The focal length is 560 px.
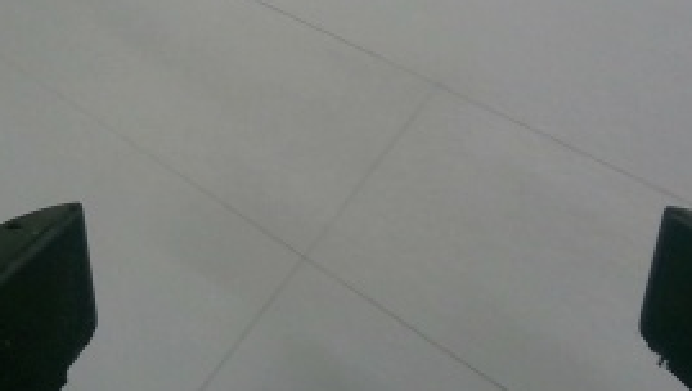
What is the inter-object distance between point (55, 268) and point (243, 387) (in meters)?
0.120

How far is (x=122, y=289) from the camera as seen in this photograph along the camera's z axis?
20.2cm

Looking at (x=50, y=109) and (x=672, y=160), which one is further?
(x=50, y=109)

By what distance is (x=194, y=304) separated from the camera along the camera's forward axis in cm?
19.8

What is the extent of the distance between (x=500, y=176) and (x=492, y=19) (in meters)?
0.079

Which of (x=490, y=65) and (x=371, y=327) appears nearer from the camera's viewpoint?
(x=371, y=327)

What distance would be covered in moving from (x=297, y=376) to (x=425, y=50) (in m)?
0.146

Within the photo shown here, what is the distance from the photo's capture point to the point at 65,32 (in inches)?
10.40

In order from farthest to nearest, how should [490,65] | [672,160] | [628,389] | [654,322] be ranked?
[490,65], [672,160], [628,389], [654,322]

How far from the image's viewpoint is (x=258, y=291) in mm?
199

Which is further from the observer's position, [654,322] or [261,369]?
[261,369]

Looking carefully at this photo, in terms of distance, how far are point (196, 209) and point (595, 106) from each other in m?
0.162

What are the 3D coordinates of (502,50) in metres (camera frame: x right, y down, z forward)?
(0.066, -0.062, 0.242)

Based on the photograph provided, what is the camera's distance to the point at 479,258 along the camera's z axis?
200 millimetres

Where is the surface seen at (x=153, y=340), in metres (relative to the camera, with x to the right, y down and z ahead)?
(-0.068, 0.051, 0.193)

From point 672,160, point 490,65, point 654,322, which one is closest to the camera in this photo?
point 654,322

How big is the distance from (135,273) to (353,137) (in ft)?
0.327

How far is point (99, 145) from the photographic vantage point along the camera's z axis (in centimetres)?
23.2

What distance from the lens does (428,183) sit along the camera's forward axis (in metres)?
0.214

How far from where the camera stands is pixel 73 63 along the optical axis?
25.4 cm

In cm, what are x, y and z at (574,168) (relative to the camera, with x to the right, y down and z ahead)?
(8.5, -1.0, 21.4)

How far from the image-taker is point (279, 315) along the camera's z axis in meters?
0.194

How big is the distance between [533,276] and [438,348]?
42mm
